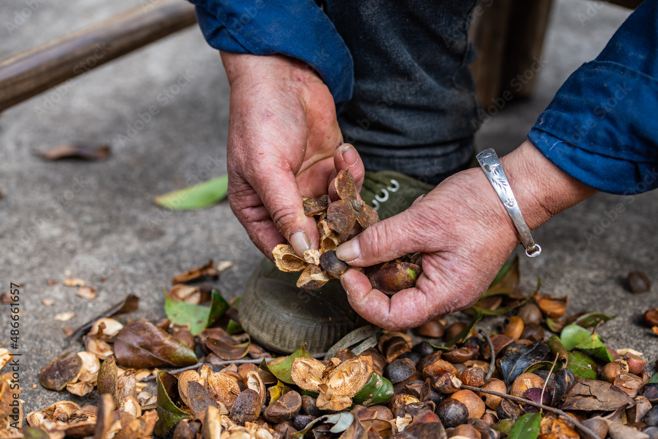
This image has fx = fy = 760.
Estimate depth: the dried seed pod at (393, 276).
The depth is 20.6 in.
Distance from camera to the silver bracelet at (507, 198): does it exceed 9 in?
yes
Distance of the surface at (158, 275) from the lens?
Around 28.2 in.
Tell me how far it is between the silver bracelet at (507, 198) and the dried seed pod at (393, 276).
About 3.7 in, straight-line.
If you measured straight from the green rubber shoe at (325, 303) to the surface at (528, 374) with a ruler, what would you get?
My estimate is 6.3 in.
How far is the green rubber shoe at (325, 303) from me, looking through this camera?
About 23.2 in.
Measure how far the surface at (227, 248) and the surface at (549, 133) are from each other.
Just about 14.5 in.
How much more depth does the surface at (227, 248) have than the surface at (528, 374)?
Roughly 9.1 in farther from the camera.
